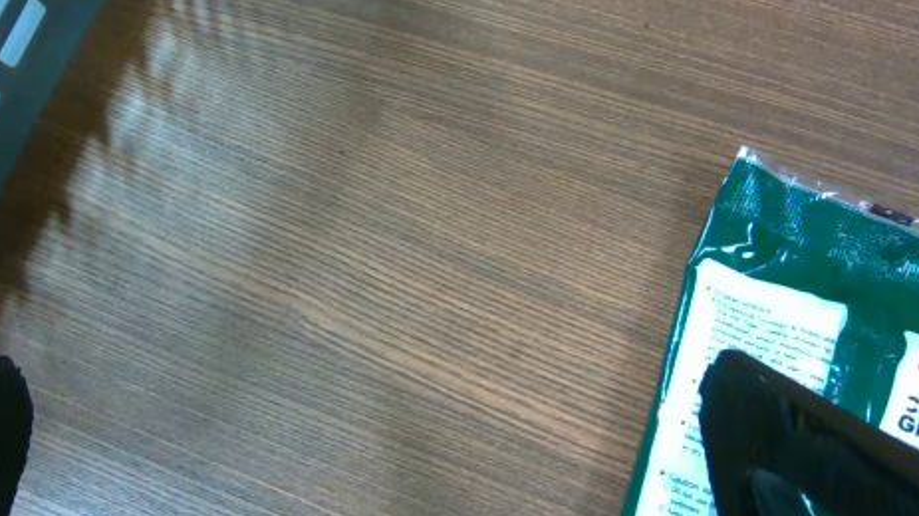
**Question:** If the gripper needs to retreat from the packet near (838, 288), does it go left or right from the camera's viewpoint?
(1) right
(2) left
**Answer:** 2

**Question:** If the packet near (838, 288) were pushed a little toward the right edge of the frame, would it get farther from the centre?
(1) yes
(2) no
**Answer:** 1

